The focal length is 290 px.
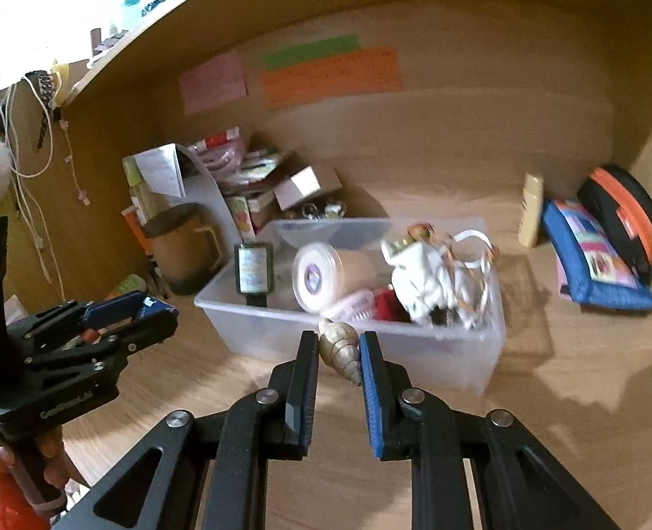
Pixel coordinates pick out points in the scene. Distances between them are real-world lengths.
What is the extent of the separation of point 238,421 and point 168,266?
14.45 inches

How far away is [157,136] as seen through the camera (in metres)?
0.478

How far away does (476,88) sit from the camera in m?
0.286

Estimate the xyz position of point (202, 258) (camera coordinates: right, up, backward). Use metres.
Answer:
(-0.177, 0.010, -0.389)

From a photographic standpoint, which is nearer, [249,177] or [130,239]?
[249,177]

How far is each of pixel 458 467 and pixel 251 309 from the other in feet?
0.649

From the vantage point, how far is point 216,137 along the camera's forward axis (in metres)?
0.391

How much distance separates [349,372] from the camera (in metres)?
0.114

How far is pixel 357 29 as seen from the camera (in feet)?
0.955

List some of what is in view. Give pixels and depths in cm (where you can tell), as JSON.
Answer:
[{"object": "white figurine", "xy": [422, 272], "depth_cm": 22.7}, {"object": "bin", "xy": [458, 361], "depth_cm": 17.8}, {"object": "cream tube", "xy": [531, 209], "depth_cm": 30.1}, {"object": "tan spiral seashell", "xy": [338, 347], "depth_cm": 11.9}, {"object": "blue pouch", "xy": [594, 268]}]

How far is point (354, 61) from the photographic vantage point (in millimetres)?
322

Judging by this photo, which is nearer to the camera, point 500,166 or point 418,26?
point 418,26

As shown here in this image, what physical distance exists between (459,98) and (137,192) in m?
0.479

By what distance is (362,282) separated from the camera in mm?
272

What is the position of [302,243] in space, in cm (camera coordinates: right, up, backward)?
(-3.1, 2.9, -38.1)

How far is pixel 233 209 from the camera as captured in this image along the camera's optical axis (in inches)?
15.58

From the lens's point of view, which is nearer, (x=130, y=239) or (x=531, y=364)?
(x=531, y=364)

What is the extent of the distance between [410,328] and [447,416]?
4.43 inches
